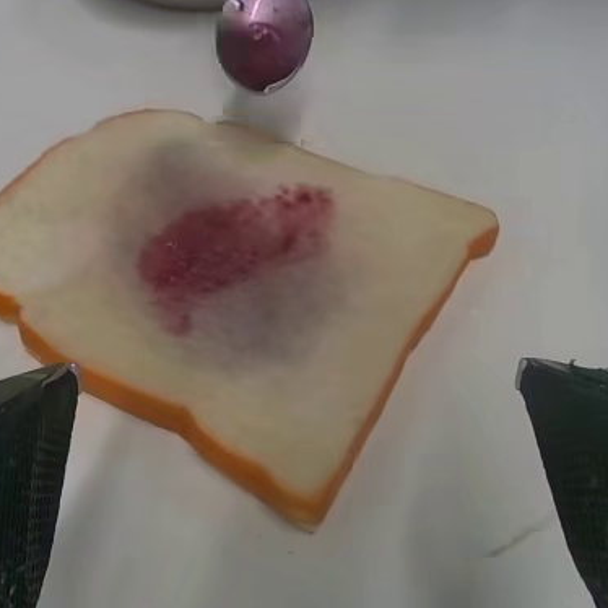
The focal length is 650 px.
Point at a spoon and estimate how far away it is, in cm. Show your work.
Position in the image: (265, 30)
Edge pixels: (228, 1), (312, 29)
Apparent span = sqrt((312 - 228)^2 + (29 - 1)^2) = 89 px
True span ≈ 2.7 cm
Distance from the camera = focal length * true span / apparent span = 650 * 2.7 / 89 = 19.7 cm
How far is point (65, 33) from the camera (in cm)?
28.1
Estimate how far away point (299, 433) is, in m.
0.148
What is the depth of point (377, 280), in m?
0.174
